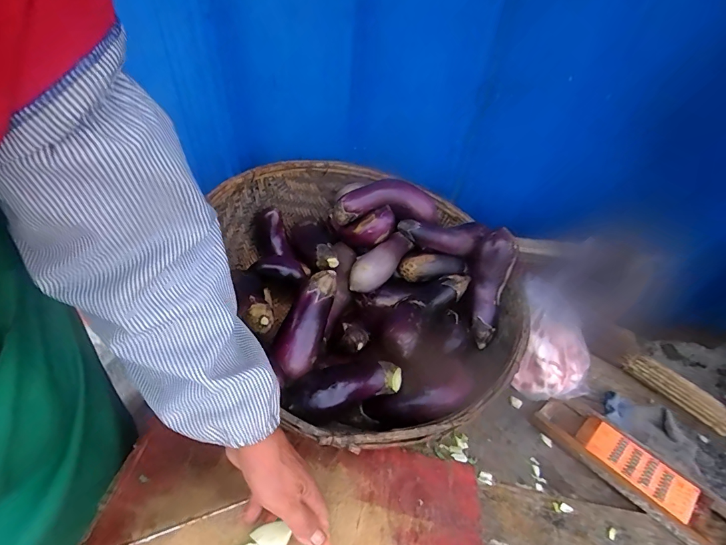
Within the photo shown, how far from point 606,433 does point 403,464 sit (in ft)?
1.112

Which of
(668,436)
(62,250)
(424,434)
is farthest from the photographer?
(668,436)

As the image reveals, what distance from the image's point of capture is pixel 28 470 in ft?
1.295

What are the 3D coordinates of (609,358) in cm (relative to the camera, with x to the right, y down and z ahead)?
(44.6, 15.7, 80.1)

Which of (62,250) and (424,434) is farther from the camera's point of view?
(424,434)

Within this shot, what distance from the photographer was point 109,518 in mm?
411

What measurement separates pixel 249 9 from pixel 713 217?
3.451 feet

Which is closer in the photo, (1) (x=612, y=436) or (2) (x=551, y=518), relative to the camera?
(2) (x=551, y=518)

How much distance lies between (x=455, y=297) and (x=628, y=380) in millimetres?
386

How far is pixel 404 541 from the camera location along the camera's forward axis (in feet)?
1.456

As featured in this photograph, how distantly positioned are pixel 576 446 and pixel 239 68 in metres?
0.777

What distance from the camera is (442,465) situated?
510 mm

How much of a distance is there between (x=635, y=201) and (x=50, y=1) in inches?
45.43

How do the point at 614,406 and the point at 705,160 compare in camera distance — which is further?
the point at 705,160

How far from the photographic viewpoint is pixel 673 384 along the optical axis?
0.759 meters

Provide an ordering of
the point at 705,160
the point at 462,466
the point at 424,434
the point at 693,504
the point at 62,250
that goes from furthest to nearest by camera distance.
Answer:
the point at 705,160, the point at 693,504, the point at 462,466, the point at 424,434, the point at 62,250

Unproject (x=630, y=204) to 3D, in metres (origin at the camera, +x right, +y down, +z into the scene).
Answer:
(0.631, -0.162, 1.049)

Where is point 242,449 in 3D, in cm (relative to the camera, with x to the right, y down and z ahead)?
(-10.5, 15.2, 34.4)

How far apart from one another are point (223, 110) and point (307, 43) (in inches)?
7.17

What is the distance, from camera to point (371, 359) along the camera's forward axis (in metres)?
0.559

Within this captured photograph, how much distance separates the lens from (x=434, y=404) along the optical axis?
0.498 metres

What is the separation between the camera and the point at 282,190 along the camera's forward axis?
2.485ft

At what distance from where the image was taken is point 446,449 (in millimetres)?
577
